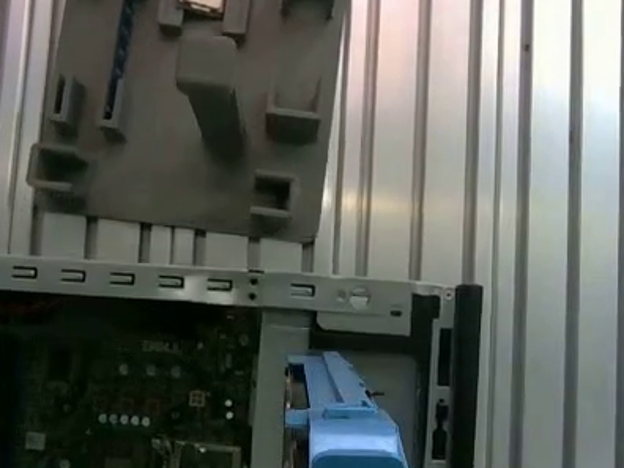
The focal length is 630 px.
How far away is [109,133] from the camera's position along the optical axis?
45.3 cm

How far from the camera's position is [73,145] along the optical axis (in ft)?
1.473

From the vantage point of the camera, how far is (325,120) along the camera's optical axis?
1.547 feet

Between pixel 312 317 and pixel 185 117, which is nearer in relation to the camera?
pixel 312 317

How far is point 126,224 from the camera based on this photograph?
455 mm

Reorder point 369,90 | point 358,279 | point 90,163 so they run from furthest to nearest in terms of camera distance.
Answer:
point 369,90
point 90,163
point 358,279

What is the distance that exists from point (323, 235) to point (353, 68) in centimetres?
13.1

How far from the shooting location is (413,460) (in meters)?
0.287

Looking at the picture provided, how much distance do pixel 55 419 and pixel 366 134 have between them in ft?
0.991

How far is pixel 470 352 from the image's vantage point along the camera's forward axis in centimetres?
28.7

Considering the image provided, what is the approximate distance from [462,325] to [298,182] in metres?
0.177

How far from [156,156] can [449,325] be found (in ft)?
0.857

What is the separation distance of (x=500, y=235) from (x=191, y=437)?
10.55 inches

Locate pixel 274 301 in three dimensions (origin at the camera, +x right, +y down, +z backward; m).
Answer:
(-0.017, 0.031, -0.283)

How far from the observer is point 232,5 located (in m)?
0.468

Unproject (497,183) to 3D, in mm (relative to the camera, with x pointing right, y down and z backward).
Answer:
(140, -38, -479)

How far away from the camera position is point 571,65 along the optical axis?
19.52 inches

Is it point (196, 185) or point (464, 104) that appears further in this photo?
point (464, 104)

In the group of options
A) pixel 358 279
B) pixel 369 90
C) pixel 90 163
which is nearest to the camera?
pixel 358 279

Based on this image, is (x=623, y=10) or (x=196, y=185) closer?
(x=196, y=185)

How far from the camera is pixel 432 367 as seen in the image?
0.943 feet

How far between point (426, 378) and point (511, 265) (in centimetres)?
20.9

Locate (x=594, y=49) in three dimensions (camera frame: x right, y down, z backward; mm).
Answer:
(221, -143, -498)
